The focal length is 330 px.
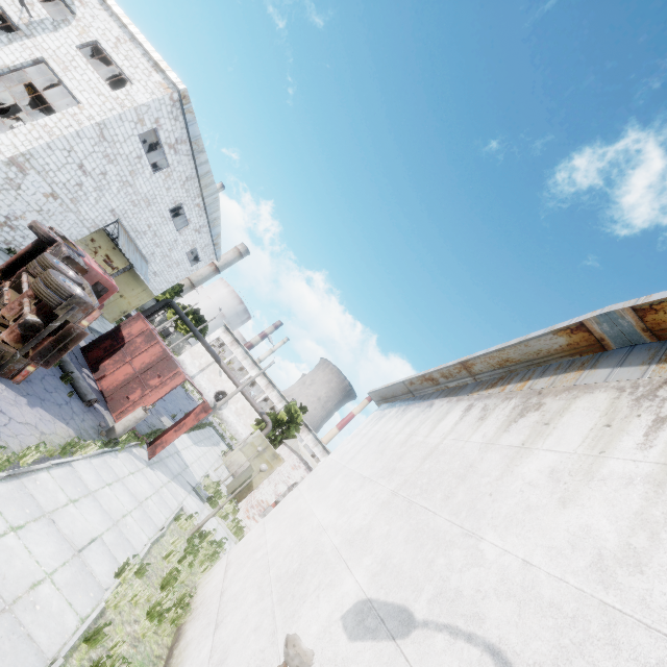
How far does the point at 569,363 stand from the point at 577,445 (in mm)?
2133

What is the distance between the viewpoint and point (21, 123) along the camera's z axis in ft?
183

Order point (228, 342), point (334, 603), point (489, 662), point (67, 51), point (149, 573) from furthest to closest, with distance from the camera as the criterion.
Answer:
point (228, 342) → point (67, 51) → point (149, 573) → point (334, 603) → point (489, 662)

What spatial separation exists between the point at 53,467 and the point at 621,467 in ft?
35.5

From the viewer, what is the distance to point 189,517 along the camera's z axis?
39.1 feet

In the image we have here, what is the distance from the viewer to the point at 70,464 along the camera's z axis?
343 inches

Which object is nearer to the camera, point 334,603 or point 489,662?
point 489,662

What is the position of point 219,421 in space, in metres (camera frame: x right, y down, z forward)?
(-17.19, 13.27, 50.25)

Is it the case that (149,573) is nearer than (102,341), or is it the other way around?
(149,573)

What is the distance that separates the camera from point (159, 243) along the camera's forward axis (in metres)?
25.4

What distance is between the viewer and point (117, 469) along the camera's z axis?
425 inches

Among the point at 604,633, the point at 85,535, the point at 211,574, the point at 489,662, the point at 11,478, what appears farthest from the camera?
the point at 211,574

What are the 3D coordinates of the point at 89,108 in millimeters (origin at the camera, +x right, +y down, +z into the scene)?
(-11021, -10128, 15039)

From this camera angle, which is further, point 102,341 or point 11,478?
point 102,341

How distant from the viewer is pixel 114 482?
10047 millimetres

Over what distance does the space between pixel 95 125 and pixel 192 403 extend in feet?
97.5

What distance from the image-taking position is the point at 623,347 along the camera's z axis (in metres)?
4.86

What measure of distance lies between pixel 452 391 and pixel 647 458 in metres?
5.10

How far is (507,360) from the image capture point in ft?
21.8

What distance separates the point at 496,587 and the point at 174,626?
8.26 m

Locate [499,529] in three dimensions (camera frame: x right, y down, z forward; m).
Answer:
(1.82, 2.15, 3.64)

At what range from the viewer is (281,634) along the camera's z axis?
4.79 metres

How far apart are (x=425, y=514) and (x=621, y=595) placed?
8.61ft
